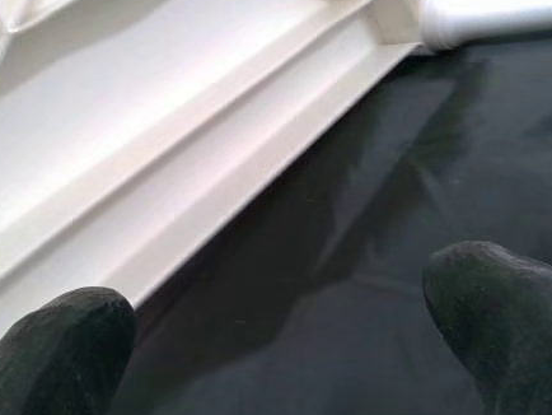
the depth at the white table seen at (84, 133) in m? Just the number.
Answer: 0.219
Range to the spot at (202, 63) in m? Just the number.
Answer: 0.263
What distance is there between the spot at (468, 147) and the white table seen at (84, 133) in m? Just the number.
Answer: 0.202
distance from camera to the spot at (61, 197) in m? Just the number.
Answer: 0.214
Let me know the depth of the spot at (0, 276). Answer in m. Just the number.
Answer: 0.187
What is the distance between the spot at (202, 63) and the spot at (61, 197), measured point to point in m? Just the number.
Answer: 0.101
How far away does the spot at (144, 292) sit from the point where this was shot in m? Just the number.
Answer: 0.232
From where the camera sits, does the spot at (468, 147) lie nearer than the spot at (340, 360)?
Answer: nope
